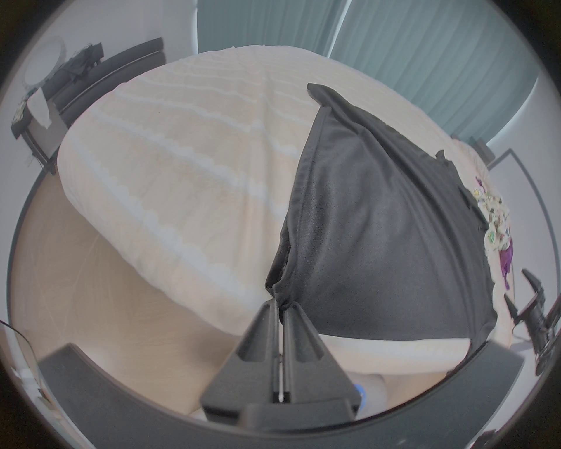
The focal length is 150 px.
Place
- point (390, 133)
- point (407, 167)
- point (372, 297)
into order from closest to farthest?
point (372, 297), point (407, 167), point (390, 133)

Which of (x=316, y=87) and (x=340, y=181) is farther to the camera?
(x=316, y=87)

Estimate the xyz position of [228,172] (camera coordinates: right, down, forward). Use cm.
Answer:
(-5.1, -5.1, 14.1)

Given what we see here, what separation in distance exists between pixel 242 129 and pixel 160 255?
0.557ft

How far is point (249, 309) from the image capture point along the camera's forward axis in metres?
0.10

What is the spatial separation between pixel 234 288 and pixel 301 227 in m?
0.07

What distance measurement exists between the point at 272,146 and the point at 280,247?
0.12 meters

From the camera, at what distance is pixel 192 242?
0.11 m

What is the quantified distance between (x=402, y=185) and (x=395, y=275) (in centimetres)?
12.8

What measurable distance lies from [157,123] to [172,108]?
4.4cm

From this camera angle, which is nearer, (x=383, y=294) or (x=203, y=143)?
(x=383, y=294)

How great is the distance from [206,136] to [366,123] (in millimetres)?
253

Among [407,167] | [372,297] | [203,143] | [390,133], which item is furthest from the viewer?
[390,133]

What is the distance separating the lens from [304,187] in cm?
14.4

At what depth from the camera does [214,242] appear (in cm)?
11.2

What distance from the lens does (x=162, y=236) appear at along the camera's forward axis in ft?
0.35

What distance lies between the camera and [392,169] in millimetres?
181

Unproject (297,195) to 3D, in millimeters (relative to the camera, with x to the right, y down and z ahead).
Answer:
(16, -27, 140)

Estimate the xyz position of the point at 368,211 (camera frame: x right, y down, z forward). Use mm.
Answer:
(95, -14, 148)

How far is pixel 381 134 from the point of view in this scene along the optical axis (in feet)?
0.67

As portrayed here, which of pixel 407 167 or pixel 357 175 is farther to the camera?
pixel 407 167

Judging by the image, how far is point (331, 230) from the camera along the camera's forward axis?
13.3 cm

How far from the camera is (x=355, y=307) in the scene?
0.12 meters
